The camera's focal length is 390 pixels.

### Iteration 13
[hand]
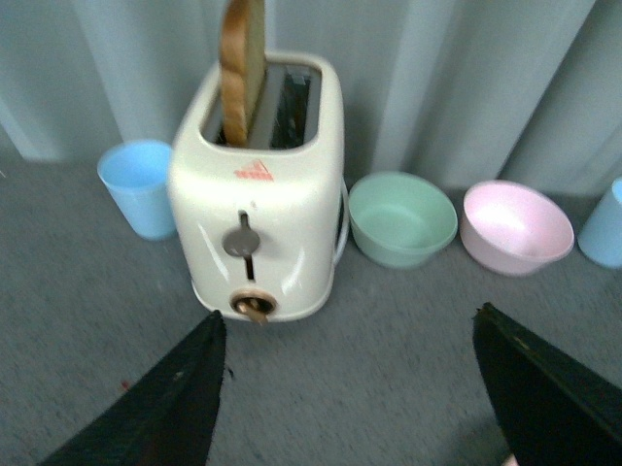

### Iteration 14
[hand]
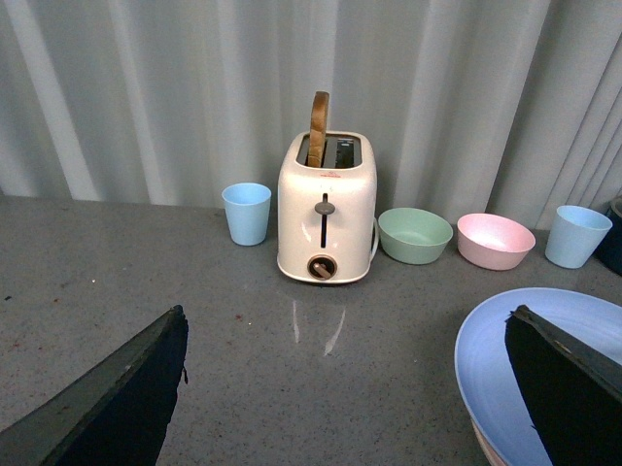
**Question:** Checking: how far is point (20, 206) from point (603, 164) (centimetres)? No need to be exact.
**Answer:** 108

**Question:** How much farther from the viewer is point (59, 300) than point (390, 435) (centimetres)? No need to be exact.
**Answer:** 15

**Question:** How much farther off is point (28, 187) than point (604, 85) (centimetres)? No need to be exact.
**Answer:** 21

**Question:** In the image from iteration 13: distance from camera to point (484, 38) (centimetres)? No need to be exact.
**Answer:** 40

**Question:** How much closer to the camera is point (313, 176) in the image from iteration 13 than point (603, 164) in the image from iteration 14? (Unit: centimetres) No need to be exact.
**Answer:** 38

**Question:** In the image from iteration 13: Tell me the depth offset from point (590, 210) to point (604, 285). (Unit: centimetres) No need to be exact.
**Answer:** -8

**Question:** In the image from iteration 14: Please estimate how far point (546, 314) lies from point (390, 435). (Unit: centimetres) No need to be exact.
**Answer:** 23

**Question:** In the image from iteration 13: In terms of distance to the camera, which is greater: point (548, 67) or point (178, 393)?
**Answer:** point (548, 67)

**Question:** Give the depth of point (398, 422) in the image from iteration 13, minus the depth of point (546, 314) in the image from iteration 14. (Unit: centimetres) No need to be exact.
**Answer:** -12

